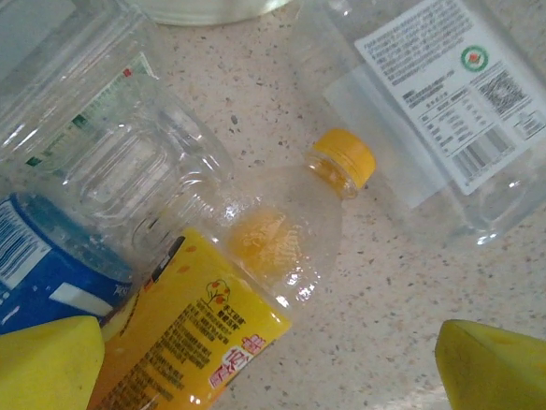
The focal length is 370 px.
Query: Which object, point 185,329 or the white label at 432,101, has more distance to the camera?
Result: the white label at 432,101
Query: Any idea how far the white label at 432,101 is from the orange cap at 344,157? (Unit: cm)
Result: 4.7 cm
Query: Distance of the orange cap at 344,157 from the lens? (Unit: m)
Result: 0.163 m
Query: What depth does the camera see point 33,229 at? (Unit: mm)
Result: 127 mm
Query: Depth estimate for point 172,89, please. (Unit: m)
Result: 0.203 m
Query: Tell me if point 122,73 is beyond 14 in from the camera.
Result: no
